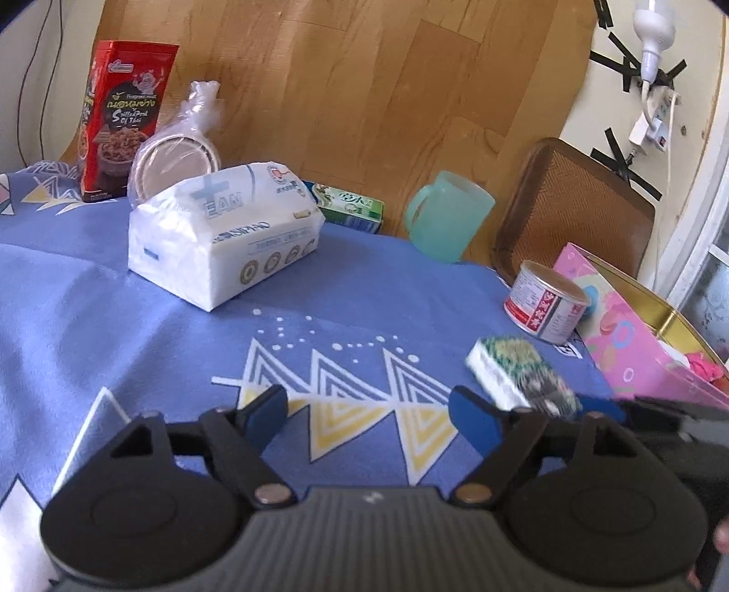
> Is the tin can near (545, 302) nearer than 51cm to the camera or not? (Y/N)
Y.
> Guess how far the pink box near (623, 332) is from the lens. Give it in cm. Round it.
27cm.
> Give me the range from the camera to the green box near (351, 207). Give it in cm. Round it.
41cm.
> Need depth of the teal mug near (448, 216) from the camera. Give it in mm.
395mm.
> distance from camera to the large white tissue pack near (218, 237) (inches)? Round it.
7in.
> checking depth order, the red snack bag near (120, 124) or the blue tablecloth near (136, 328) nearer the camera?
The blue tablecloth.
